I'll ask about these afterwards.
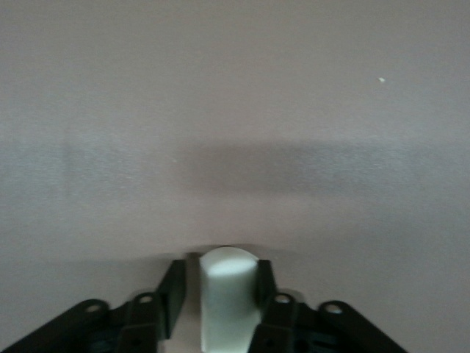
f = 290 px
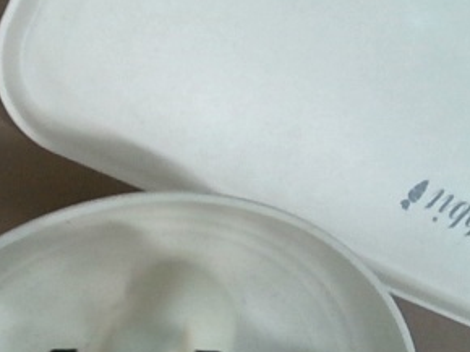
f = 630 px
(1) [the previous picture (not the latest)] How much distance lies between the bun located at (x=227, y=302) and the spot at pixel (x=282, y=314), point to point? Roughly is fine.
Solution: Around 49 mm.
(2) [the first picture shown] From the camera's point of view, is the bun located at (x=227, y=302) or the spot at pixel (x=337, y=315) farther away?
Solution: The bun located at (x=227, y=302), by depth.
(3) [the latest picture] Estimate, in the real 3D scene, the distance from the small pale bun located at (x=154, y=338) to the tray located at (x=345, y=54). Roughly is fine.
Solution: That's roughly 136 mm.
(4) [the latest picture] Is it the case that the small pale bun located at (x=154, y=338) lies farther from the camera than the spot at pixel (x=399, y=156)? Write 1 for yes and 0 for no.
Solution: 0
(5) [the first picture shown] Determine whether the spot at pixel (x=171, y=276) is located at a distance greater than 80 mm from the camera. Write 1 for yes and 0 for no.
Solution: 1
